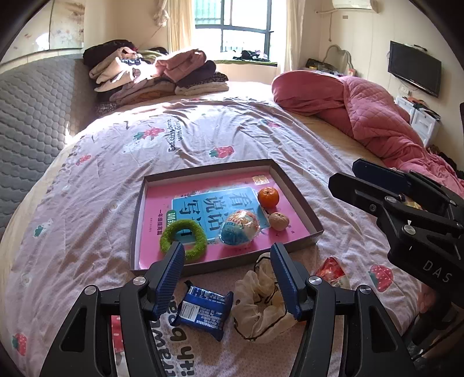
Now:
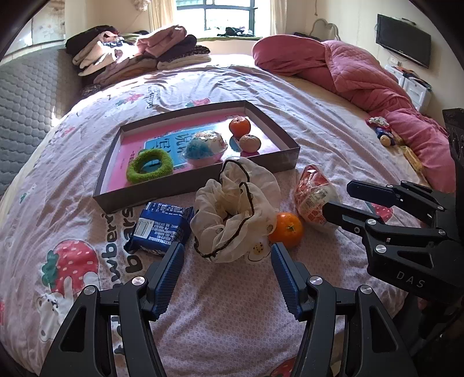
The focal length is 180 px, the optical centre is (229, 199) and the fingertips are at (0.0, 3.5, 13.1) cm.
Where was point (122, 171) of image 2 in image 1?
[152, 236]
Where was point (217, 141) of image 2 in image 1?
[252, 226]
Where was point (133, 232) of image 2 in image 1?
[178, 312]
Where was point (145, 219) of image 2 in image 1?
[191, 304]
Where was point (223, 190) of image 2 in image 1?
[260, 283]
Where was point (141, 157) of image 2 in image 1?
[173, 227]
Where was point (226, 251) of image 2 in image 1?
[263, 336]
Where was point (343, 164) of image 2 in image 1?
[357, 237]
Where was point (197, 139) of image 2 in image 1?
[235, 226]
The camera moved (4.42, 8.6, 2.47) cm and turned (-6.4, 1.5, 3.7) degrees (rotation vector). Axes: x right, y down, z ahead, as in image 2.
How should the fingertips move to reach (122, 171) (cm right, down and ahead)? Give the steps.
Match in image 1: (152, 236)
Lens distortion: too large to triangulate
Depth by eye ≈ 26.3 cm
Right of the camera ≈ -18.0 cm
Down from the camera ≈ -4.6 cm
Offset = (right, down, depth) − fingertips = (-18.0, -4.6, 26.3) − (0.0, 3.5, 13.1) = (-18.0, -8.1, 13.2) cm
Between the fingers? no
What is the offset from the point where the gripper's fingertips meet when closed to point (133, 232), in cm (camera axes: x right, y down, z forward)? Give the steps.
Match in image 1: (178, 312)
Lens distortion: too large to triangulate
Depth by eye ≈ 16.5 cm
Right of the camera ≈ -10.0 cm
Down from the camera ≈ 3.5 cm
Offset = (right, down, depth) − fingertips = (-10.0, 3.5, 16.5) − (0.0, 3.5, 13.1) = (-10.0, 0.0, 3.4) cm
Between the fingers? no
